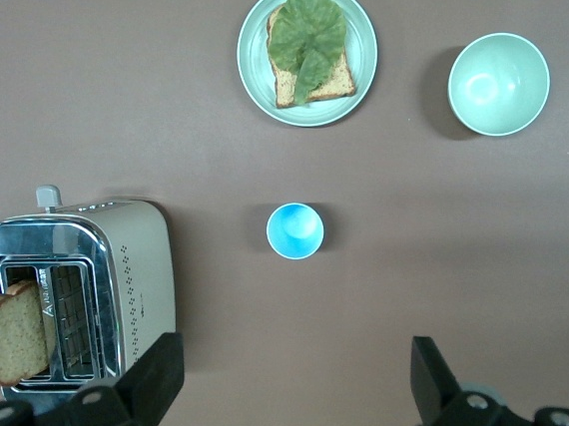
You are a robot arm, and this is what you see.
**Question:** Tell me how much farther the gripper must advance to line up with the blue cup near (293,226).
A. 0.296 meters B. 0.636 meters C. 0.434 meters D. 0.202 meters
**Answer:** C

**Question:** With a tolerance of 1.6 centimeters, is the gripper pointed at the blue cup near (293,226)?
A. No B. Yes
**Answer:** A

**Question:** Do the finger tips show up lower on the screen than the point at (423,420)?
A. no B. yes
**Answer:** A

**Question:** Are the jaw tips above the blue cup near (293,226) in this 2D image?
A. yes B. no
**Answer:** B

